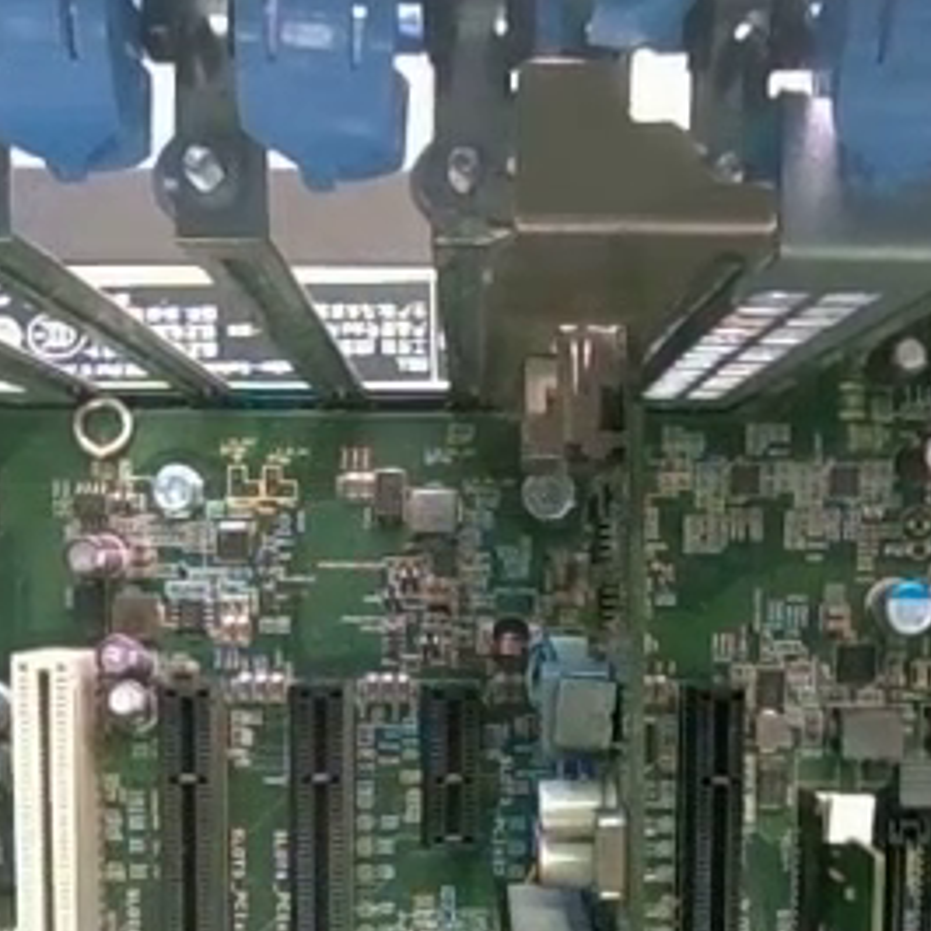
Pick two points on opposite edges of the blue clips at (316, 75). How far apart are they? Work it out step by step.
True span ≈ 1.1 cm
Edges: (236, 75), (400, 75)
Apparent span = 400 - 236 = 164 px
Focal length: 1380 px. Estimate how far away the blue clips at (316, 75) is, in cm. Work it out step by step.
Depth = focal length * true span / apparent span = 1380 * 1.1 / 164 = 9.3 cm
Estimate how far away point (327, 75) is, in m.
0.095
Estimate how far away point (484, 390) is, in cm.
20.8
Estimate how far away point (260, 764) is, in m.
0.220
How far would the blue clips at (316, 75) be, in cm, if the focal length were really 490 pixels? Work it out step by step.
Depth = focal length * true span / apparent span = 490 * 1.1 / 164 = 3.3 cm
